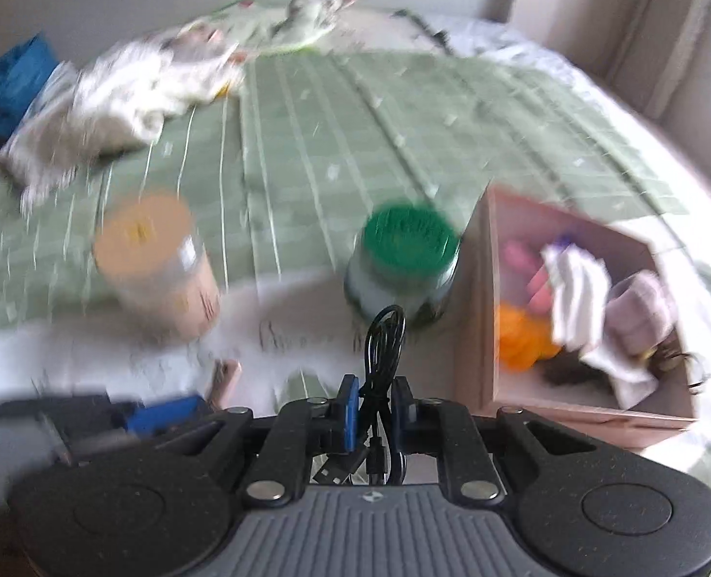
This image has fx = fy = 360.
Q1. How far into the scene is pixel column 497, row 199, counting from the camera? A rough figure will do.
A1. That's 30 cm.

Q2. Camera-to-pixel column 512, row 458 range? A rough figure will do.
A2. Its depth is about 7 cm.

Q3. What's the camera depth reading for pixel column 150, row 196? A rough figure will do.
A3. The depth is 21 cm.

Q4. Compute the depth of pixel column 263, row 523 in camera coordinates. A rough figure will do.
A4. Approximately 5 cm.

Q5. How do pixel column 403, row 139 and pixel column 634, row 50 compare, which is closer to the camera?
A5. Pretty sure it's pixel column 403, row 139.

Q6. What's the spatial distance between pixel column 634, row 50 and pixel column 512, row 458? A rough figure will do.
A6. 197 cm or so.

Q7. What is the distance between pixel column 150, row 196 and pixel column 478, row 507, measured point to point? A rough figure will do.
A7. Approximately 25 cm.

